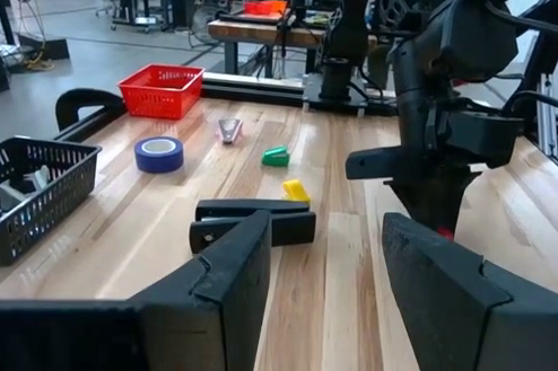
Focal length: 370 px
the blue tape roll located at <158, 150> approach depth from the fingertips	0.360 m
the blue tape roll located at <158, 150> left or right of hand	left
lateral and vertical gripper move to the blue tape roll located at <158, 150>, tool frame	left by 0.189 m, down by 0.082 m
